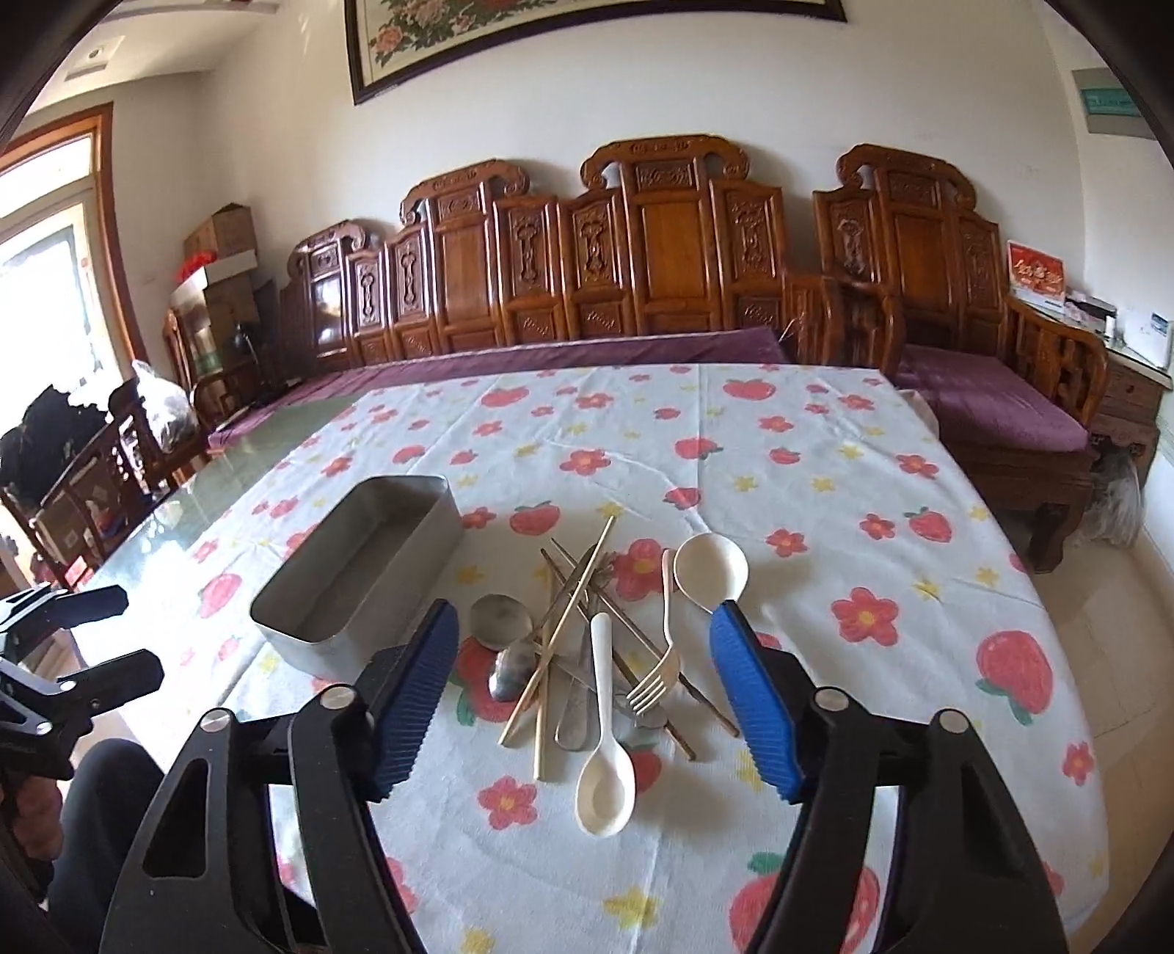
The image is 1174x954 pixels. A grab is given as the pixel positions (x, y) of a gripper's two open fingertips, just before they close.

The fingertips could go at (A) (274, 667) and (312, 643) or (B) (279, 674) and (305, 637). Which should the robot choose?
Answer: B

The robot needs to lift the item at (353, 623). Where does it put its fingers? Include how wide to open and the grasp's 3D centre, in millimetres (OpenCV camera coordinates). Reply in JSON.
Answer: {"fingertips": [[285, 678], [305, 636]], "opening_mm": 44, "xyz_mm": [-225, 125, 284]}

